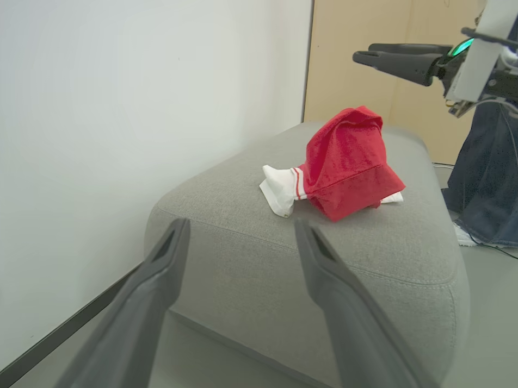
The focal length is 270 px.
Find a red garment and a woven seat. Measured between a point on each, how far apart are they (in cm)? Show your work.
Red garment: at (346, 163), depth ≈ 36.2 cm
Woven seat: at (389, 244), depth ≈ 36.4 cm
Offset across the image ≈ 12.5 cm
Depth offset = 36.4 − 36.2 = 0.2 cm
Distance = √(offset across the image² + depth offset²) = √(12.5² + 0.2²) = 12.5 cm
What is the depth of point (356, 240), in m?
0.38
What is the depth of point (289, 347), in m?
0.40
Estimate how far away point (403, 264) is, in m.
0.34
